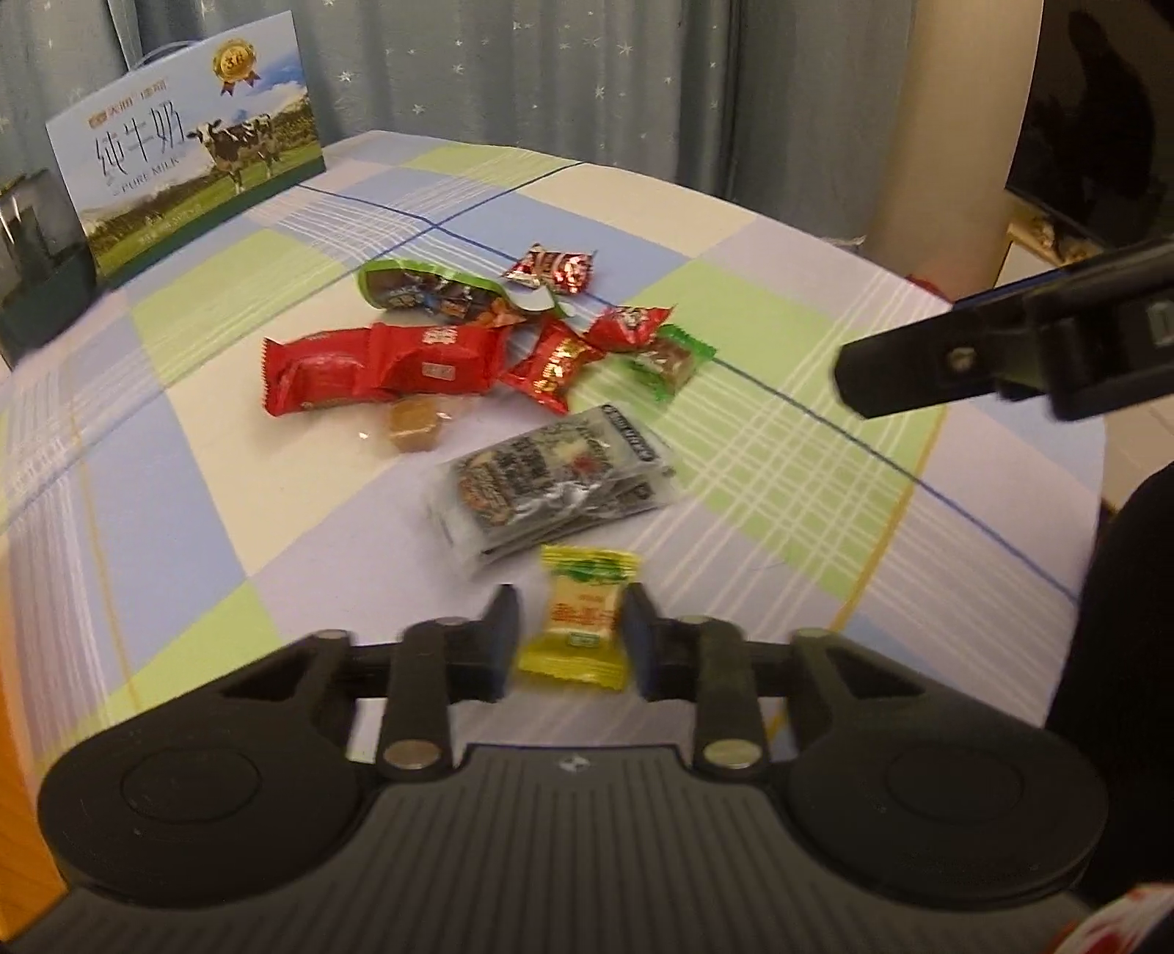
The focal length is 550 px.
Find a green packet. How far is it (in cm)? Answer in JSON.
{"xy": [674, 356], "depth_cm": 23.4}
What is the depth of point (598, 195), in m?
0.390
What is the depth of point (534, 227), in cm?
35.5
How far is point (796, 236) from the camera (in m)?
0.342
